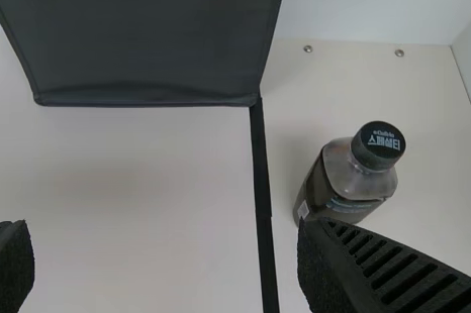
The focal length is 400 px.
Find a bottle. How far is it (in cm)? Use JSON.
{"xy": [347, 178], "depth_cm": 35.2}
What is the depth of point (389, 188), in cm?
35.0
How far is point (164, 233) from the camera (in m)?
0.458
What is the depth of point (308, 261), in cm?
10.8
